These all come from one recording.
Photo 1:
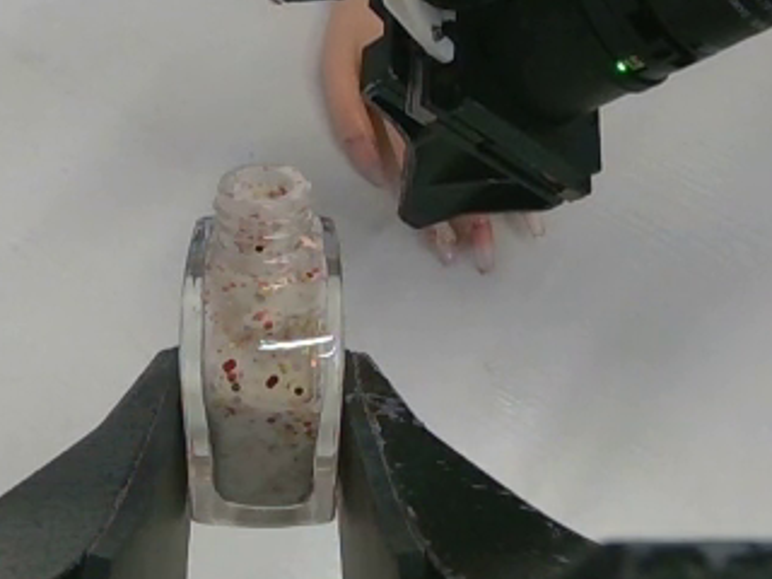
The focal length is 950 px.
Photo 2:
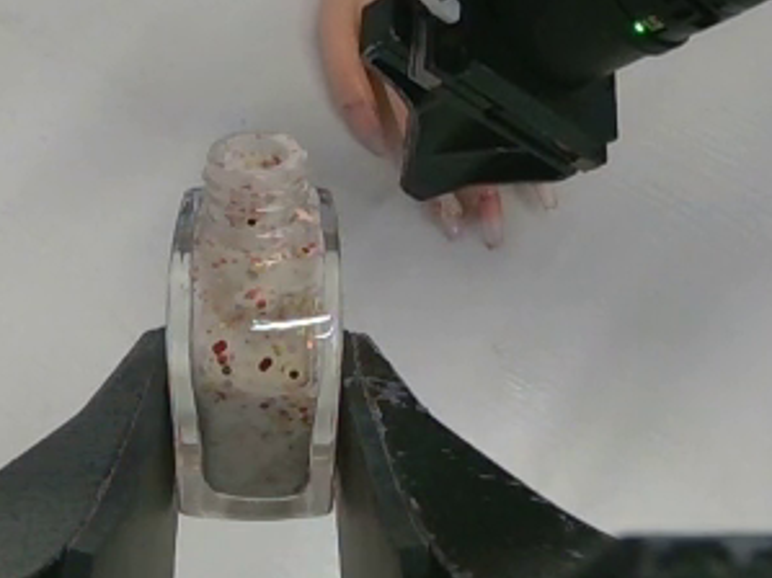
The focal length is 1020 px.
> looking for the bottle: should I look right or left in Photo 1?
Left
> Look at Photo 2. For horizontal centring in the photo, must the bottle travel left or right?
Right
